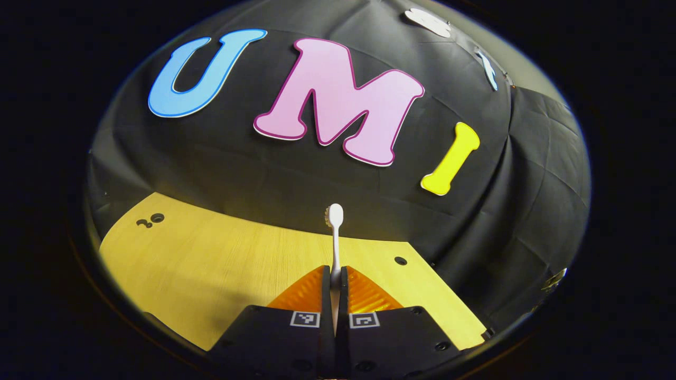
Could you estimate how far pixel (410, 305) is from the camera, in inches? Approximately 13.4 inches.
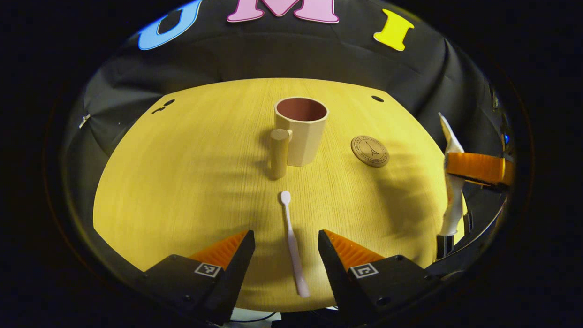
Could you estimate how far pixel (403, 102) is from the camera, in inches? Approximately 21.2 inches.
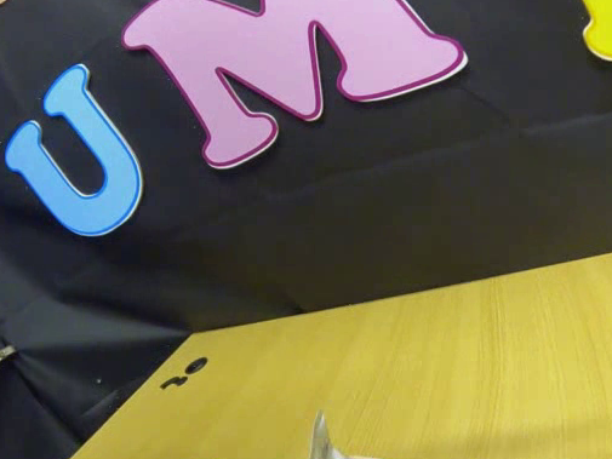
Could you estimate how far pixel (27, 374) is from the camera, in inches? Approximately 33.9 inches.
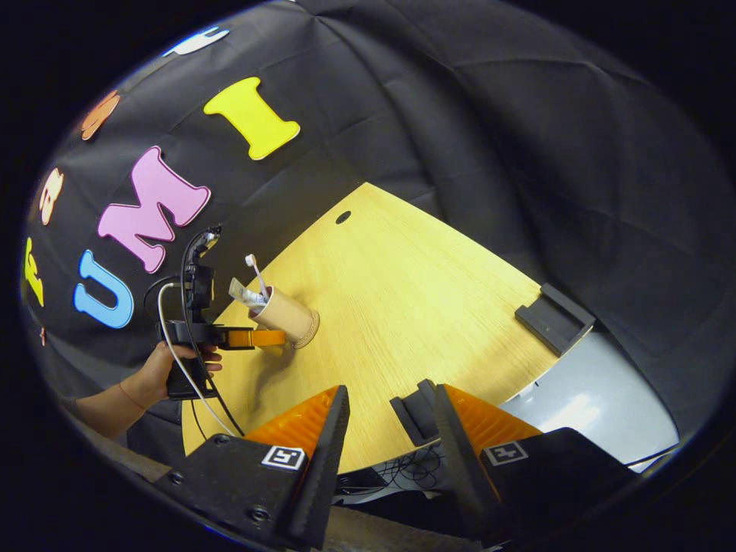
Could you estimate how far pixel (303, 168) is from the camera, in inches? Approximately 25.4 inches.
